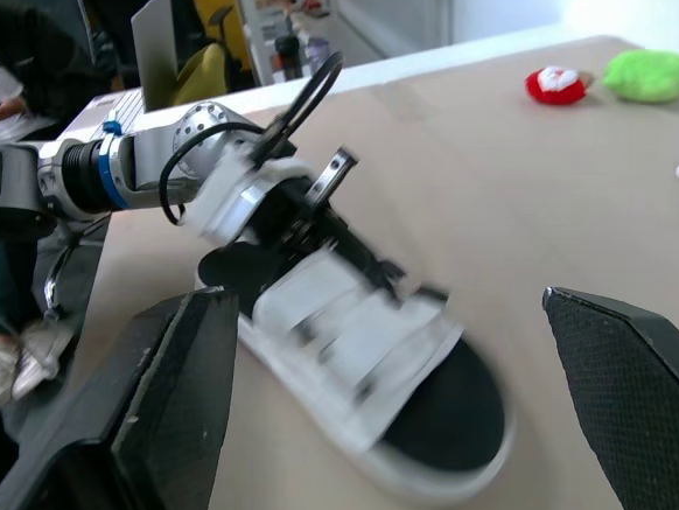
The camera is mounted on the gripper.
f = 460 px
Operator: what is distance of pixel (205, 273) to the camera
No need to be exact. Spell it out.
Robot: thirty-five centimetres
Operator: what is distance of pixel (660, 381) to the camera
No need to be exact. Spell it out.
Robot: six centimetres
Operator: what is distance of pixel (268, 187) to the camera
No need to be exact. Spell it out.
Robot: twenty-six centimetres
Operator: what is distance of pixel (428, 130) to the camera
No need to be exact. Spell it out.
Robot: fifty-seven centimetres
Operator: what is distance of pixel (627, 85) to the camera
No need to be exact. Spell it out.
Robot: fifty-three centimetres
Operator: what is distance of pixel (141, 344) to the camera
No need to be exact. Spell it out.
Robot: seven centimetres
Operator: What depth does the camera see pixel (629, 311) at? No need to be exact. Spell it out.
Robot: eight centimetres
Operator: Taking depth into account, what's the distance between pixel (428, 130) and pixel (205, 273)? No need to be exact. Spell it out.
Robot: thirty-five centimetres
